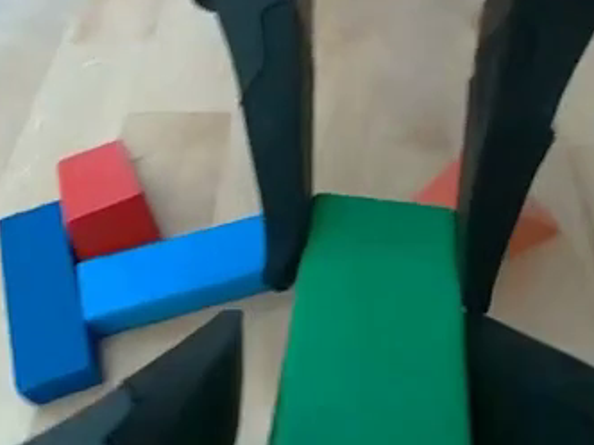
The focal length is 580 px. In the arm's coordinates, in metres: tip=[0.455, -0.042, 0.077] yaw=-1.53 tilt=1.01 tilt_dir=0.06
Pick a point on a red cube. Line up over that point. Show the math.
Red cube: pixel (104, 197)
Going straight down, the gripper lands at: (345, 347)
Gap right in the picture ≈ -0.079 m
Gap up in the picture ≈ 0.086 m
Picture right, in the arm's axes = (cos(yaw), sin(yaw)) = (cos(-1.53), sin(-1.53)) = (0.041, -0.999)
Picture up, in the arm's axes = (-sin(yaw), cos(yaw)) = (0.999, 0.041)
Move = gap right × picture right + gap up × picture up = -0.079 × (0.041, -0.999) + 0.086 × (0.999, 0.041) = (0.083, 0.082) m
Goal = tip + move = (0.455, -0.042) + (0.083, 0.082) = (0.538, 0.040) m
Length of the move = √(0.083² + 0.082²) = 0.117 m
Lined up before moving (within 0.02 m)? 0.117 ≥ 0.02, so no
